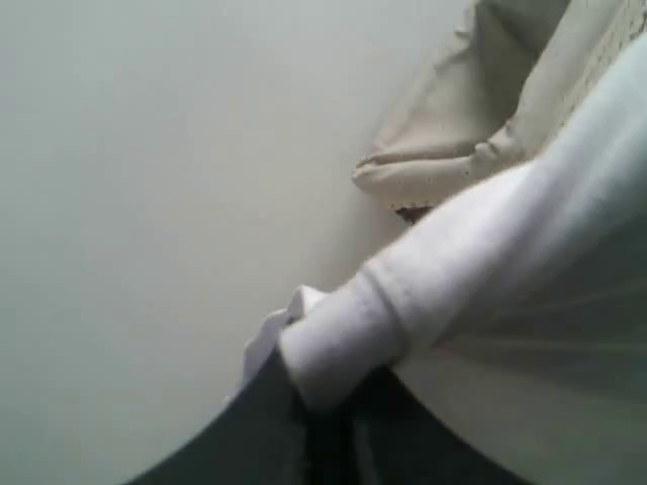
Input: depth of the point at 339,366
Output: roughly 85mm
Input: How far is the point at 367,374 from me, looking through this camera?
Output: roughly 88mm
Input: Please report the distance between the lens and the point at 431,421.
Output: roughly 74mm
